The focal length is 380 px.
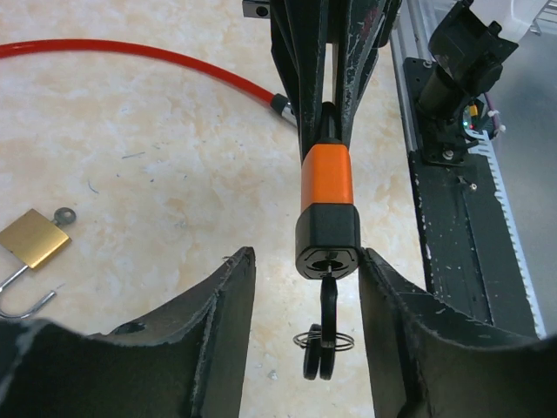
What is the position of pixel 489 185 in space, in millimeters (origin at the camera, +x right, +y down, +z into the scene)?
(279, -31, 476)

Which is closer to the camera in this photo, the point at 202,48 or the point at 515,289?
the point at 515,289

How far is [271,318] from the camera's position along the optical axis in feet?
1.194

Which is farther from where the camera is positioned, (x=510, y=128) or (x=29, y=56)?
(x=510, y=128)

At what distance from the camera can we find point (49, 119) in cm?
43.2

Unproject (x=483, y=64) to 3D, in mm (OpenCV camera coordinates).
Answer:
(230, -163, 404)

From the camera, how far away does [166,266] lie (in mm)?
373

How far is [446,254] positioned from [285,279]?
0.633 feet

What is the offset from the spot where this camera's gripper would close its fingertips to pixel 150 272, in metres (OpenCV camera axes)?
(-0.132, 0.041, 0.220)

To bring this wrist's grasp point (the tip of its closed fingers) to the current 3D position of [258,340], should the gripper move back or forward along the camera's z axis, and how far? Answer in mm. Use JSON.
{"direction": "forward", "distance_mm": 205}

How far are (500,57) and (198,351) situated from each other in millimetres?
463

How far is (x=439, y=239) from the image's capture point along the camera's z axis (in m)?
0.431

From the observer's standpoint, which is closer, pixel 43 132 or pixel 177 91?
pixel 43 132

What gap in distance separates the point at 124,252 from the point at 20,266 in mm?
88

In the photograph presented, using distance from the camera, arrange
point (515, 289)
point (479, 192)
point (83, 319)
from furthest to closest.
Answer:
point (479, 192) > point (515, 289) > point (83, 319)

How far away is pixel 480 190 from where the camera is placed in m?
0.470

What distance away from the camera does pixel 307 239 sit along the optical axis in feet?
0.417

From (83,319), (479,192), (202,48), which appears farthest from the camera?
(202,48)

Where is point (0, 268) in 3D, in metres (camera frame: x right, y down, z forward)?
(-0.247, 0.053, 0.351)

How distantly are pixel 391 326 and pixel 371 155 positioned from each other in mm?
412

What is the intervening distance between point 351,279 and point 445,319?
1.063 ft

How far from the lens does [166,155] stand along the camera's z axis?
43.2cm

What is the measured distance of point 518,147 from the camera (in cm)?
52.2

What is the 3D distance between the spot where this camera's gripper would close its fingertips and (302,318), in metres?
0.237

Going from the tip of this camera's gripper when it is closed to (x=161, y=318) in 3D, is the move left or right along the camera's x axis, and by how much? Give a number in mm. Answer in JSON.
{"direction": "left", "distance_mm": 36}

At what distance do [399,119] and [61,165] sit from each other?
418 millimetres

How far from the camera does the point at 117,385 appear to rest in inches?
1.99
